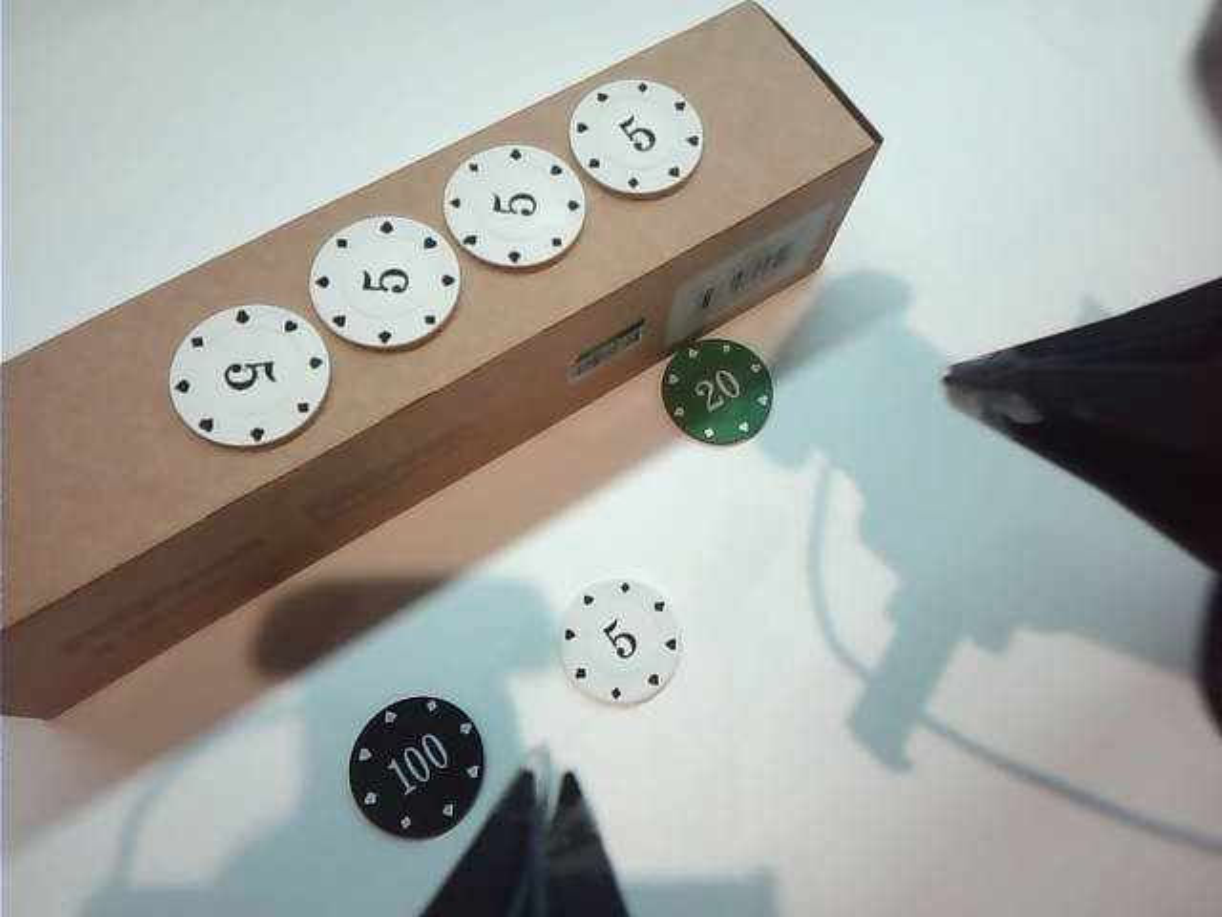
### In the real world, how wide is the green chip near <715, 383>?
about 3.7 cm

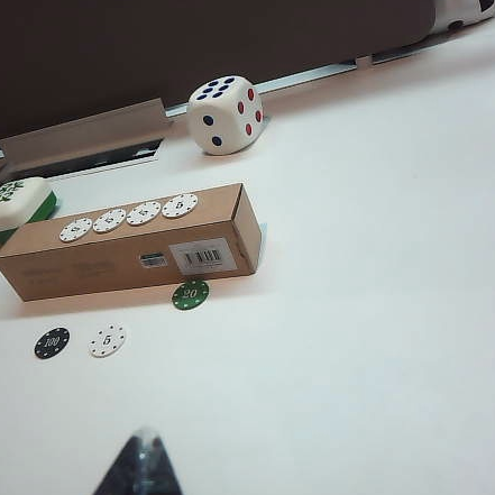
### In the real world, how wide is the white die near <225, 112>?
about 10.8 cm

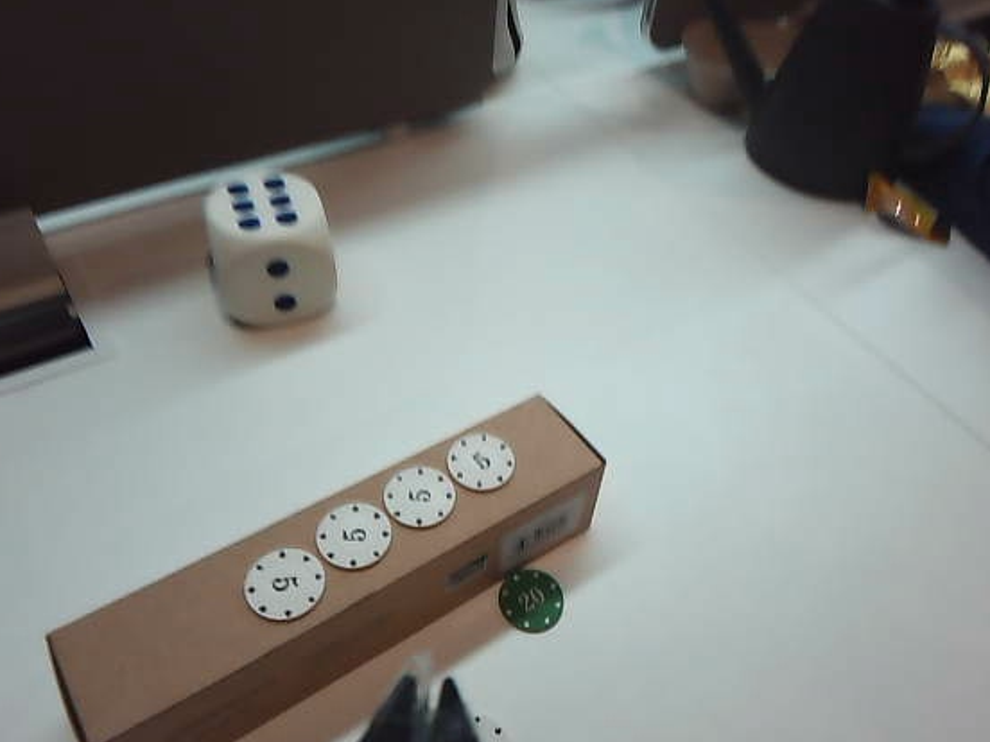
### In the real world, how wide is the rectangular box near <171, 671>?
about 9.0 cm

